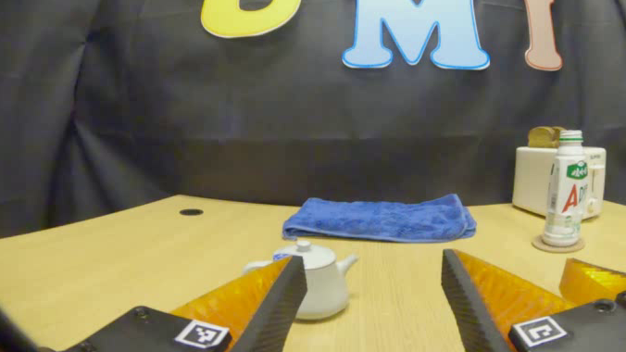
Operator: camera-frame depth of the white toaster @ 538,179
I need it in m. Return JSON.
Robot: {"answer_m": 0.503}
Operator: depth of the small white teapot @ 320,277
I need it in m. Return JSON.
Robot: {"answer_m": 0.270}
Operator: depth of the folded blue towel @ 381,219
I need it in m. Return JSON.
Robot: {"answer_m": 0.533}
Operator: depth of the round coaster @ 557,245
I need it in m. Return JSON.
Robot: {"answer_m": 0.335}
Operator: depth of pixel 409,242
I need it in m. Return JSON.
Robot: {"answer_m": 0.488}
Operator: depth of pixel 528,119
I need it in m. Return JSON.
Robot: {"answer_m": 0.600}
